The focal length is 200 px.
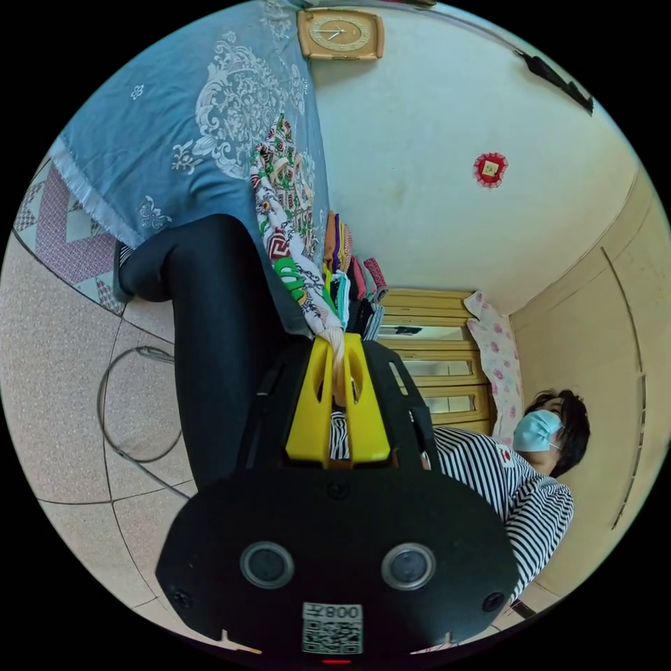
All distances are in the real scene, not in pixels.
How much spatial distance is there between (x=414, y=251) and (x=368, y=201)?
2.721 ft

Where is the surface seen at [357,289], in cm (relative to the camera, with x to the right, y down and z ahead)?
(20.1, -50.4, 186.4)

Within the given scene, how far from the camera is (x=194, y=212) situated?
28.2cm

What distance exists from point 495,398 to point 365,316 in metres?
1.887

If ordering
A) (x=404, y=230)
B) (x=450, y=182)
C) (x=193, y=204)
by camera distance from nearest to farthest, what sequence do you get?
(x=193, y=204), (x=450, y=182), (x=404, y=230)

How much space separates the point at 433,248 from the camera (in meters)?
1.868

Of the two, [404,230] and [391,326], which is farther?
[391,326]

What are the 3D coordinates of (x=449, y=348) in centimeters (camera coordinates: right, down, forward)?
(144.6, 9.7, 228.8)

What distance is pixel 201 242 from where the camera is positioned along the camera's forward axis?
0.254 m

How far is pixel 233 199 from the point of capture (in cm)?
30.0

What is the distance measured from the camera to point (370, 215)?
1569 millimetres

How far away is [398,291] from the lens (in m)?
2.575

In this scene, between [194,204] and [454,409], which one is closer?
[194,204]

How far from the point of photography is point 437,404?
212.6cm

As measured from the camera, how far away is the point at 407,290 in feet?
8.431

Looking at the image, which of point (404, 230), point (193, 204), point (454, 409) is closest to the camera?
point (193, 204)

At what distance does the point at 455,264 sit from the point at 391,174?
140.7 cm

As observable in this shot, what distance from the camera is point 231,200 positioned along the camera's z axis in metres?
0.297

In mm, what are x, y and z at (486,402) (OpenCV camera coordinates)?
(1924, 786, 2009)

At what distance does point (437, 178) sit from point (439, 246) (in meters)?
0.820

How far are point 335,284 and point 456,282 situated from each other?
203.3cm

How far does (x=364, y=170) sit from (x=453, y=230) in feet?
3.505

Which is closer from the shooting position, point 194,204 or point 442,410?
point 194,204
